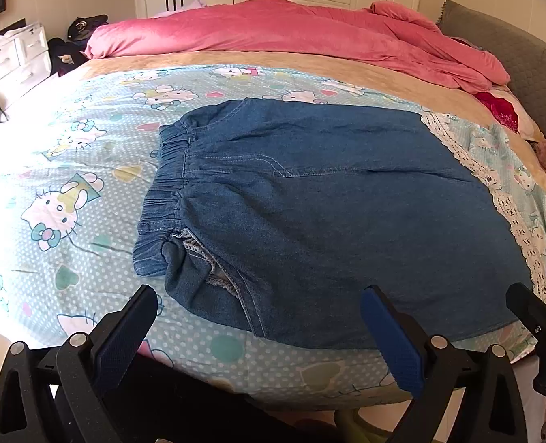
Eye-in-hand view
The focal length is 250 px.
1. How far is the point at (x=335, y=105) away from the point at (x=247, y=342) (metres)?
0.364 metres
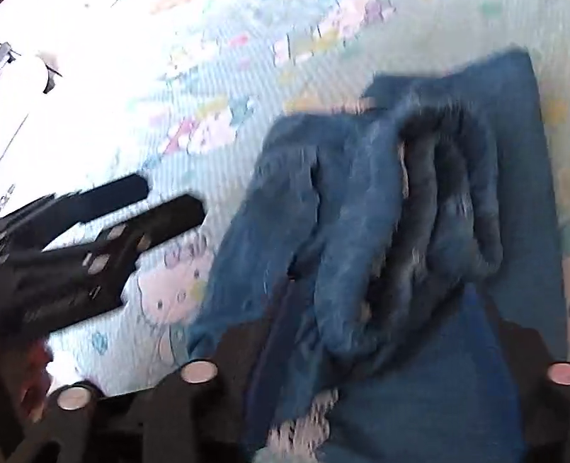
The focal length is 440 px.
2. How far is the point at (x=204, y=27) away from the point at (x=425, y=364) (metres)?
0.560 metres
